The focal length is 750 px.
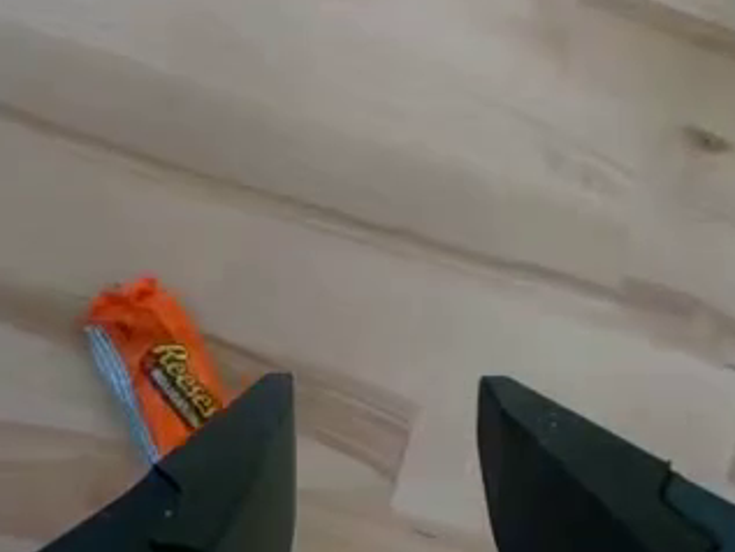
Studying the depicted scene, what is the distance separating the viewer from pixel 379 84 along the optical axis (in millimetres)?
284

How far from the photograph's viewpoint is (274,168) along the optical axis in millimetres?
276

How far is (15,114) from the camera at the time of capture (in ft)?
0.854

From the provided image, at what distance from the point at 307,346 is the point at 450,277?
0.198ft

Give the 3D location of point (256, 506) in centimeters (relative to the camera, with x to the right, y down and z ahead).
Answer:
(-1.1, 2.2, 7.2)

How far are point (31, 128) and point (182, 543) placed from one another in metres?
0.239

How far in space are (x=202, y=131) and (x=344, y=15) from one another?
6.9 centimetres

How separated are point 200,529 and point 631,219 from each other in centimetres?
26.9

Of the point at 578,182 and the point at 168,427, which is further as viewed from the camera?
the point at 578,182

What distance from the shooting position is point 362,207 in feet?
0.924

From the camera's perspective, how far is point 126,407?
252 millimetres

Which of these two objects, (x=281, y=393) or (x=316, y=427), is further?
(x=316, y=427)

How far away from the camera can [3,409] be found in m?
0.256

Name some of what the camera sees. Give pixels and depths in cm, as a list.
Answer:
- orange wrapped candy (154, 372): 25.2 cm

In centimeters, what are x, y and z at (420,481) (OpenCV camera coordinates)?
(1.9, 7.6, 28.2)

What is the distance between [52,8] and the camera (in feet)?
0.866

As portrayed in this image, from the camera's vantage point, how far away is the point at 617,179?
0.983ft

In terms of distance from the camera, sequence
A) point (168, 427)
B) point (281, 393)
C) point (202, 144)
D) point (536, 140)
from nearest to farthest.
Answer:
1. point (281, 393)
2. point (168, 427)
3. point (202, 144)
4. point (536, 140)
